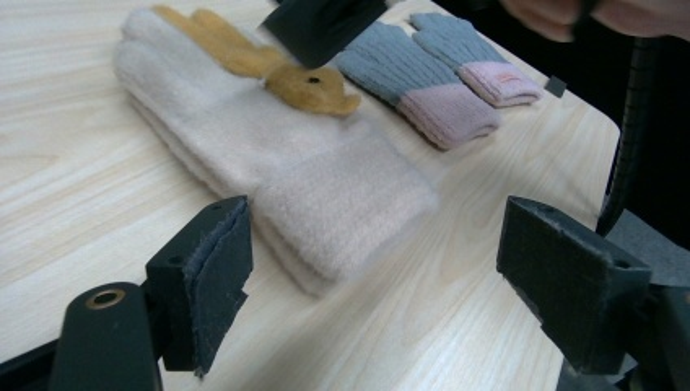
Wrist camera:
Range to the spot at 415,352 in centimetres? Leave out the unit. 15.2
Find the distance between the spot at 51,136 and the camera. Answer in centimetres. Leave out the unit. 16.2
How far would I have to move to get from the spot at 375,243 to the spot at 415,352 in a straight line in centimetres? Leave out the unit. 5.4
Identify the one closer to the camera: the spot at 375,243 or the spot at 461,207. spot at 375,243
